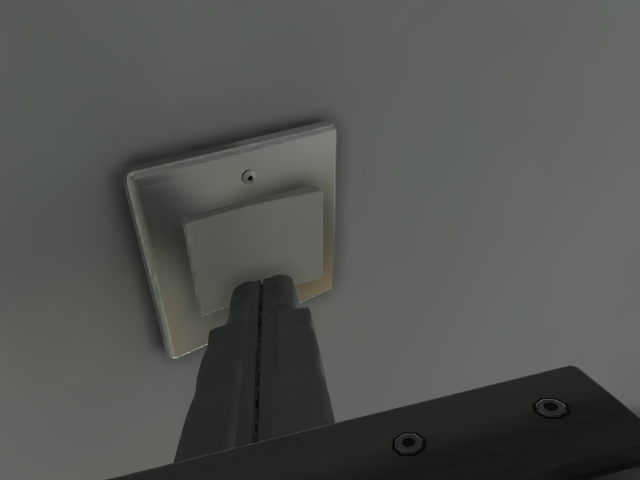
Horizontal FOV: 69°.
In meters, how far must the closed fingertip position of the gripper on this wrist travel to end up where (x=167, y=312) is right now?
0.040

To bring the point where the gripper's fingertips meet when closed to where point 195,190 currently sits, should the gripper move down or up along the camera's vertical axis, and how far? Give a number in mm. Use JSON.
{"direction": "up", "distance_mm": 44}

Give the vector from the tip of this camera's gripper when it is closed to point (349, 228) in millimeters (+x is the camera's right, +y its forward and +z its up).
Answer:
(35, 55, 32)

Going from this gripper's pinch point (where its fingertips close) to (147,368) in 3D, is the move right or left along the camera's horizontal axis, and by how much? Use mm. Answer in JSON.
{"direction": "left", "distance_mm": 55}

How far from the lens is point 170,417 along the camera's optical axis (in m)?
0.223

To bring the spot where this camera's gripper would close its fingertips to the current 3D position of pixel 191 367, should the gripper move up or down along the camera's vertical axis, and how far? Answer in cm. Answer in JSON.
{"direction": "down", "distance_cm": 3.3}

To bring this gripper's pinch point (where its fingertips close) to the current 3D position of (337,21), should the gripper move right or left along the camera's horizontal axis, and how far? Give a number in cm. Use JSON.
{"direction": "right", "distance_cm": 2.7}

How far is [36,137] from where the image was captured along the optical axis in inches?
5.49

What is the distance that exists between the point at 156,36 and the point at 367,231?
140 millimetres

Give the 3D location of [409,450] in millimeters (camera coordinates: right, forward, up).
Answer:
(12, 63, -28)

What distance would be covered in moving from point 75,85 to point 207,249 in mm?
69

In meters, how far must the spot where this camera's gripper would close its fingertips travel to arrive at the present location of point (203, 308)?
0.027

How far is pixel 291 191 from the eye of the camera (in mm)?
186

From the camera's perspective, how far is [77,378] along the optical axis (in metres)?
0.184

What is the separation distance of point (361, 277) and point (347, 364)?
65 millimetres

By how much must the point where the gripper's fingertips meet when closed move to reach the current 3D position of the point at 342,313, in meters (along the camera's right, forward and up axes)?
(0.033, 0.084, -0.016)

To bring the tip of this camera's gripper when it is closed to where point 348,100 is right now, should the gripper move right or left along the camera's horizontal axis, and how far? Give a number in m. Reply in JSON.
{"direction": "right", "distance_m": 0.032}

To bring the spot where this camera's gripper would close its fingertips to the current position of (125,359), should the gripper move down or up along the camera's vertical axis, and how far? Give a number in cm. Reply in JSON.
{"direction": "down", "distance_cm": 2.3}

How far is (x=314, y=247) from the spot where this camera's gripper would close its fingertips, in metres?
0.034

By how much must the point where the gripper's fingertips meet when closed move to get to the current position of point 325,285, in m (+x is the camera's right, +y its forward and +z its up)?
(0.023, 0.048, 0.004)
